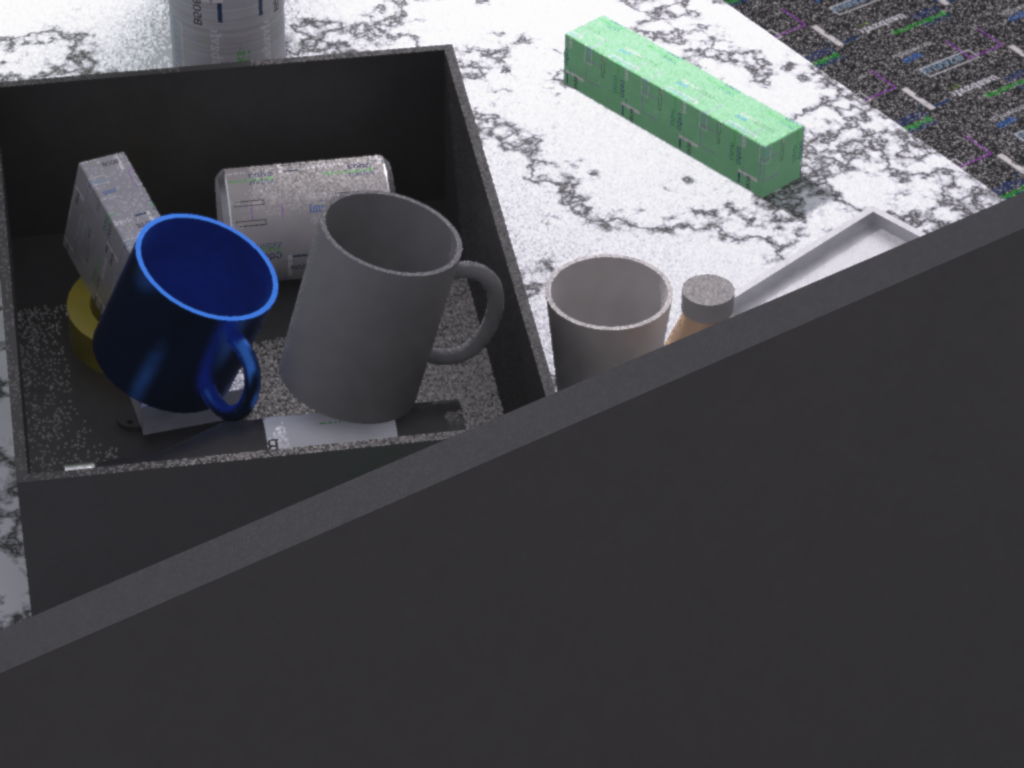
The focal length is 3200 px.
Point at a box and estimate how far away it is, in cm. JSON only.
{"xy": [684, 105], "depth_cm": 216.2}
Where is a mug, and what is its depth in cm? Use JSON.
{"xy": [178, 337], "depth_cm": 183.7}
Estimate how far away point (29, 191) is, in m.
2.073
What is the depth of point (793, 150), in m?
2.141
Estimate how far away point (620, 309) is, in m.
1.930
